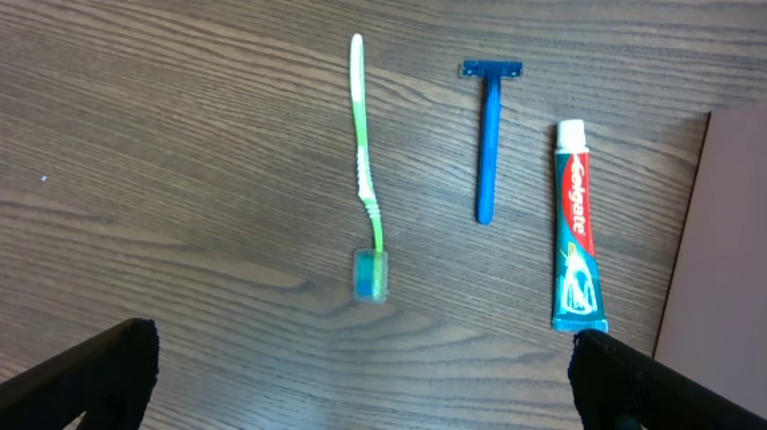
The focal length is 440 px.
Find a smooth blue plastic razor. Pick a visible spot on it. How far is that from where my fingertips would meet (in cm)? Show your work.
Where the fingertips would meet: pixel (357, 344), depth ≈ 9.5 cm
Smooth blue plastic razor: pixel (492, 70), depth ≈ 29.8 cm
Ahead = object depth − fingertip depth = 29.8 − 9.5 = 20.3 cm
Right of the fingertips ≈ 9.1 cm
Down from the fingertips ≈ -11.7 cm
Straight-line distance = √(ahead² + right² + down²) = √(20.3² + 9.1² + (-11.7)²) = 25.1 cm
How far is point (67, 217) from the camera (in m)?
0.325
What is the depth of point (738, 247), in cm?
24.7
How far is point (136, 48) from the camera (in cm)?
32.3
